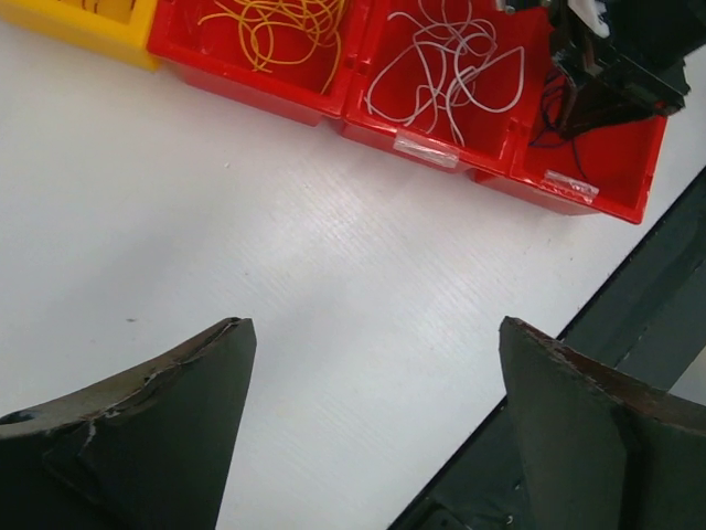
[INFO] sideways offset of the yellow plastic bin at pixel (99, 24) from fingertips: left 15.8 centimeters
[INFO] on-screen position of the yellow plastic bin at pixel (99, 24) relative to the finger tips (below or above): above
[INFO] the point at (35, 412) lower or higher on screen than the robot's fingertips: lower
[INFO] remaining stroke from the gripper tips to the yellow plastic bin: 19.4 centimeters
